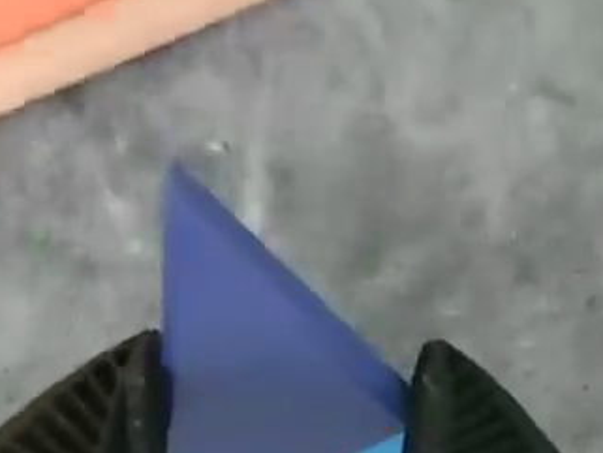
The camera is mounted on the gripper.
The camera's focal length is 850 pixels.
The camera is separated from the surface at (x=476, y=324) by 0.185 metres.
The camera is separated from the surface at (x=436, y=190) by 0.170 metres.
The camera is separated from the surface at (x=442, y=62) by 0.160 metres.
The camera is separated from the surface at (x=489, y=155) by 0.168 metres.
The camera is separated from the surface at (x=543, y=367) by 0.191 metres.
